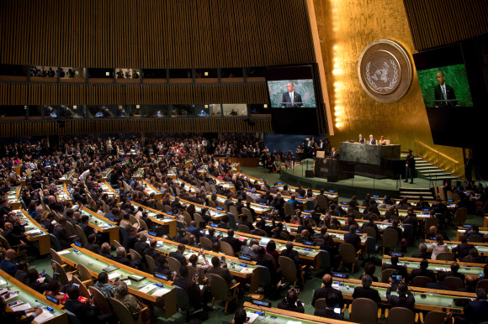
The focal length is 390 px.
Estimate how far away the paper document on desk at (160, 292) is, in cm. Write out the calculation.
Edges: (152, 293), (169, 291)
Physical size ≈ 28.6 cm
Size in pixels = √((169 − 152)² + (293 − 291)²) = 17 px
Distance from the camera = focal length × physical size ÷ size in pixels = 390 × 28.6 ÷ 17 = 656.1 cm
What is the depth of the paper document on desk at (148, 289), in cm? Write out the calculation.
Edges: (138, 290), (157, 286)
Physical size ≈ 31.4 cm
Size in pixels = √((157 − 138)² + (290 − 286)²) = 19 px
Distance from the camera = focal length × physical size ÷ size in pixels = 390 × 31.4 ÷ 19 = 644.5 cm
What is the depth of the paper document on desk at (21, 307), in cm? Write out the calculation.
Edges: (12, 309), (30, 305)
Physical size ≈ 27.4 cm
Size in pixels = √((30 − 12)² + (309 − 305)²) = 18 px
Distance from the camera = focal length × physical size ÷ size in pixels = 390 × 27.4 ÷ 18 = 593.7 cm
